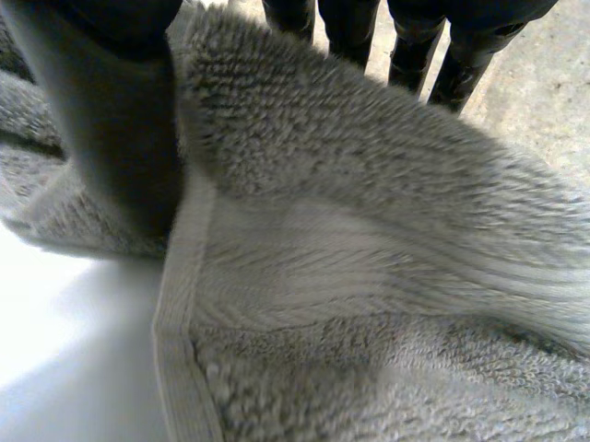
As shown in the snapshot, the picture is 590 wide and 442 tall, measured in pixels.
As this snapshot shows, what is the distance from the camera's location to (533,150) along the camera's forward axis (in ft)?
1.91

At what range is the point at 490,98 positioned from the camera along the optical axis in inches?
23.50

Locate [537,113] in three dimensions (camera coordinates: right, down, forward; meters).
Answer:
(0.388, -0.165, 0.568)

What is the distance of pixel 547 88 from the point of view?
55.5 centimetres

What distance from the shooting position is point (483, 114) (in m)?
0.61

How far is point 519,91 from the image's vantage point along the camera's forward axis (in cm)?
57.4

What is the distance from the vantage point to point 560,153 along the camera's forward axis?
0.56 meters

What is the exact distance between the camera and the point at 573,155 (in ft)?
1.82

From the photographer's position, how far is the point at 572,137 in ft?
1.81

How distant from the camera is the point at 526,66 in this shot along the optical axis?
562mm
